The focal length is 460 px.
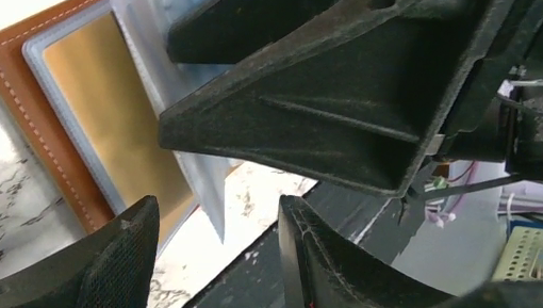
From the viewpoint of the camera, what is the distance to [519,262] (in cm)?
74.6

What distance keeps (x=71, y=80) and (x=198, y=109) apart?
0.160 feet

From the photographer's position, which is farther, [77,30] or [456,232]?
[456,232]

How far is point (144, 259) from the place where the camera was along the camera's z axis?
11.9cm

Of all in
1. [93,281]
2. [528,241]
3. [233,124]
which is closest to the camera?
[93,281]

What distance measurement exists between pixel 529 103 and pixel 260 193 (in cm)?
26.3

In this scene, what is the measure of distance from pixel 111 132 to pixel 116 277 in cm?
8.5

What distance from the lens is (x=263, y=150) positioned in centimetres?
15.0

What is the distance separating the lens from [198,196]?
0.18 meters

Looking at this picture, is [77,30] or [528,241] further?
[528,241]

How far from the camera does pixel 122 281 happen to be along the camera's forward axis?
9.7 centimetres

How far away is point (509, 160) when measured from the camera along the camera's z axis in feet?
1.33

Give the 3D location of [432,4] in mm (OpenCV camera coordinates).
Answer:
(39, -36, 113)

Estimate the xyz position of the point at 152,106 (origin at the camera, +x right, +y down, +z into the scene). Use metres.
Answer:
(-0.045, -0.018, 0.171)

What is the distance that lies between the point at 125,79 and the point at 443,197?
39.4 cm

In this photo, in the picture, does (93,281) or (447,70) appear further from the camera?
(447,70)

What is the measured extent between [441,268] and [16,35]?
1.646 ft

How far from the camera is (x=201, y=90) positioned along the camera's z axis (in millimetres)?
140

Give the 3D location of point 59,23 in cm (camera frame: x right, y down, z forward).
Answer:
(-7.1, -4.3, 14.8)

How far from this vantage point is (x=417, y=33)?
0.13 m

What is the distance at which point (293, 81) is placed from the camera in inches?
5.31

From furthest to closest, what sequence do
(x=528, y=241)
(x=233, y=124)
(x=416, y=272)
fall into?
(x=528, y=241)
(x=416, y=272)
(x=233, y=124)

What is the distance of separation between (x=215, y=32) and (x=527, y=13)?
0.11 metres
